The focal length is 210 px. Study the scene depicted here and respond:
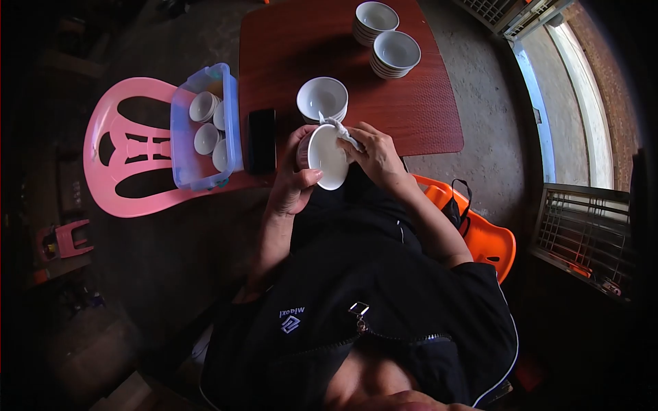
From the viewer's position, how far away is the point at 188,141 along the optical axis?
528mm

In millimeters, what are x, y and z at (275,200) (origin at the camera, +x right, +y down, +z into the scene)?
(-74, -1, 308)

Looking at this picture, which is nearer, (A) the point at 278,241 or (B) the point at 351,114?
(A) the point at 278,241

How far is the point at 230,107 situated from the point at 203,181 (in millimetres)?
195

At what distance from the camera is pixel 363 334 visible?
0.526 ft

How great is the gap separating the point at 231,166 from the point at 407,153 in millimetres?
421

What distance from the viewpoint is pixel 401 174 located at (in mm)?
306

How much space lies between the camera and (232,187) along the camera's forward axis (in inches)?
23.04

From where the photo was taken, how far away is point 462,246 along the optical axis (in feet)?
1.100

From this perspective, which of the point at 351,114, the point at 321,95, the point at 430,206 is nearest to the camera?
the point at 430,206

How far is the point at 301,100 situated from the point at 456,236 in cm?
40.0

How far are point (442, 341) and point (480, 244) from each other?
0.704 meters

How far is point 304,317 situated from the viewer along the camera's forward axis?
0.208m

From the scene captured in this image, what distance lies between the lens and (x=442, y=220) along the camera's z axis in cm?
33.1

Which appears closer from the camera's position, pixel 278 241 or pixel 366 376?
pixel 366 376

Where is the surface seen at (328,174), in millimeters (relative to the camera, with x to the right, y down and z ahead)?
(5, -44, 346)

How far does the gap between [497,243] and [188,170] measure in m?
1.043

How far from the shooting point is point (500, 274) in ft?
1.606

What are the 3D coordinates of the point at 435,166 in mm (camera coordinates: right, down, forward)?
(563, -178, 967)

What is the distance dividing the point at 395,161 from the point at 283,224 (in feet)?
0.664

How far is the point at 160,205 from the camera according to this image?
46.2 centimetres

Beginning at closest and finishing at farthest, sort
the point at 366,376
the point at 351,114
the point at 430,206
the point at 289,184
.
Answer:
the point at 366,376 < the point at 289,184 < the point at 430,206 < the point at 351,114
